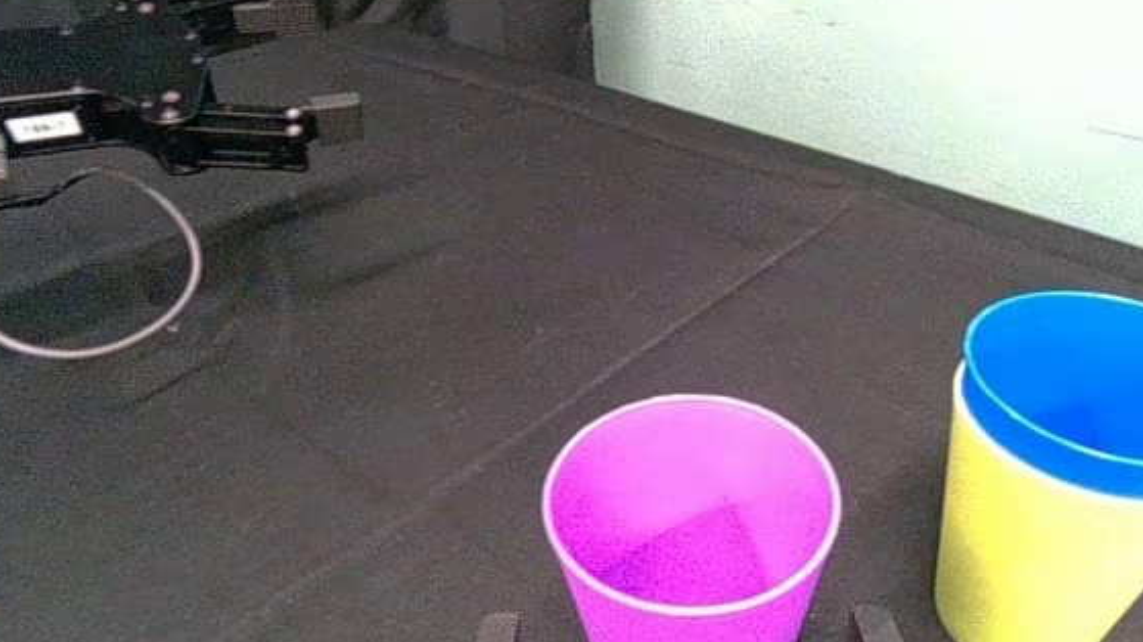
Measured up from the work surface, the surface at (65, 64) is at 0.127 m.
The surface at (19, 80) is 0.126 m above the work surface.
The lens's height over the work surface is 0.213 m.
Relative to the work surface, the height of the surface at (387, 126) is 0.000 m.
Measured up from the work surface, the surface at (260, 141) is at 0.096 m.
